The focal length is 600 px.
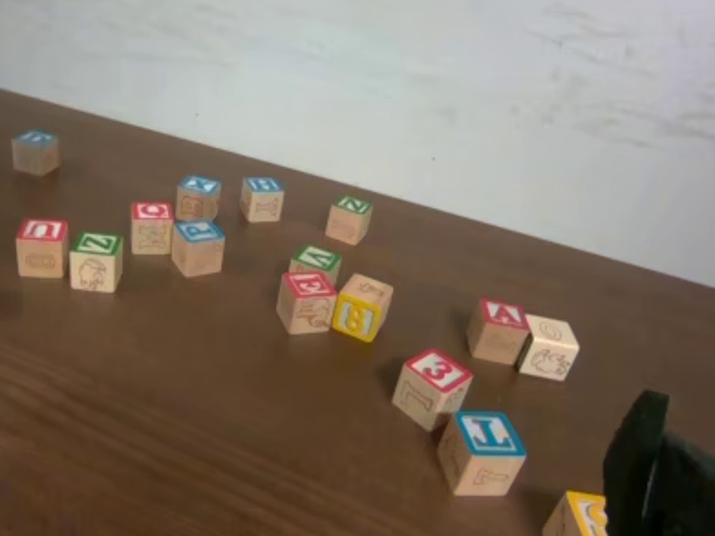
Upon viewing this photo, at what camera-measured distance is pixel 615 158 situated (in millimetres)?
581

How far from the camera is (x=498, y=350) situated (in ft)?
1.396

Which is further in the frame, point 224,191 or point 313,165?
point 313,165

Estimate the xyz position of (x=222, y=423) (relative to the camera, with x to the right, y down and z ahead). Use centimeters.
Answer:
(-7.5, 8.6, 32.2)

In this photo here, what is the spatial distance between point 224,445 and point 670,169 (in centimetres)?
47.6

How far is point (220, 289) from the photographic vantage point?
0.427m

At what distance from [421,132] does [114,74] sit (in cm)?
35.4

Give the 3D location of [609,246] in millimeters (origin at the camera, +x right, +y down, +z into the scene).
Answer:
(242, -22, 619)

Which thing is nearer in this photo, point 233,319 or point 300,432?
point 300,432

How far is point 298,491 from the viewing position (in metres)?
0.297

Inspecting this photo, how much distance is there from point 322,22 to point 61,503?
19.08 inches

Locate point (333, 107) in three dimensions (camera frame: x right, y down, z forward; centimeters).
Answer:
(-2.6, -16.6, 61.2)

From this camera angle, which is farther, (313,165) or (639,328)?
(313,165)

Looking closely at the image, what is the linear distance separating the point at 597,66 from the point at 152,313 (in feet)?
1.428

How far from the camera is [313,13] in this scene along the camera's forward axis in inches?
22.61

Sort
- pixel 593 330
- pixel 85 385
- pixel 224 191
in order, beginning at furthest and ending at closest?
pixel 224 191, pixel 593 330, pixel 85 385

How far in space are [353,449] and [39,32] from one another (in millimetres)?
611

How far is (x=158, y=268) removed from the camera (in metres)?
0.433

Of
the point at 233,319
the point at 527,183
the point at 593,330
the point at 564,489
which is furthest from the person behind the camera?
the point at 527,183

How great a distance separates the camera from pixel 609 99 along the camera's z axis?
22.07 inches

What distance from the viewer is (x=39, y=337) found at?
341 mm

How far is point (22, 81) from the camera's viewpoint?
0.673 meters

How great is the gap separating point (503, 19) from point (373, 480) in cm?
42.3
